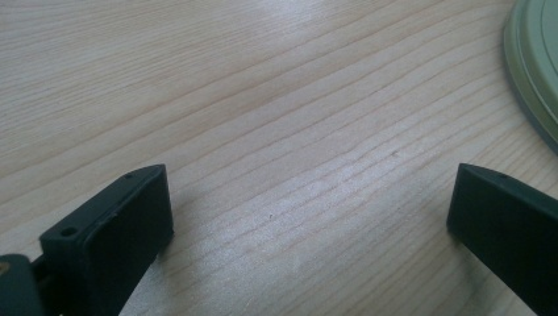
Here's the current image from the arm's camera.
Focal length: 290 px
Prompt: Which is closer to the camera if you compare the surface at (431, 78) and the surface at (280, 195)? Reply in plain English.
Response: It's the surface at (280, 195).

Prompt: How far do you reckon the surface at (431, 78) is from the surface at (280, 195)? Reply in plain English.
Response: They're about 3.3 inches apart.

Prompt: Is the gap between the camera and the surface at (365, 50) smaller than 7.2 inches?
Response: yep

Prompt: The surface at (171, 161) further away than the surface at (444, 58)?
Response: nope

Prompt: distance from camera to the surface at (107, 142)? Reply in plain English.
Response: About 4.3 inches.

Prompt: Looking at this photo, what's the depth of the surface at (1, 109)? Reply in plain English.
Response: The surface at (1, 109) sits about 4.6 inches away.

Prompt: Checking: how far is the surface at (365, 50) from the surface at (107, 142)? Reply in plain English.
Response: Just about 4.6 inches.

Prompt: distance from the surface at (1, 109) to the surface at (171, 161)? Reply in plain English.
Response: It's about 3.1 inches.

